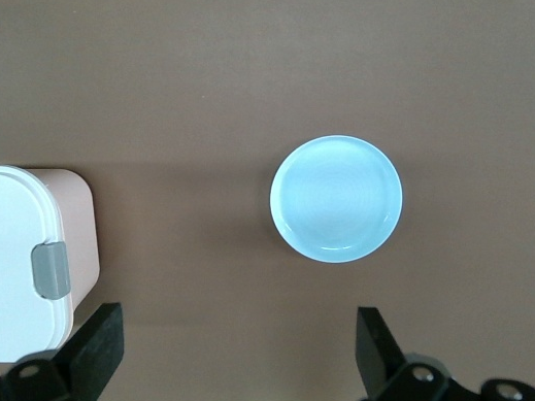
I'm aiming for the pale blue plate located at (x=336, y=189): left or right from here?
right
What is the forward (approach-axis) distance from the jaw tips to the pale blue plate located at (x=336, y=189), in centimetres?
41.1 centimetres
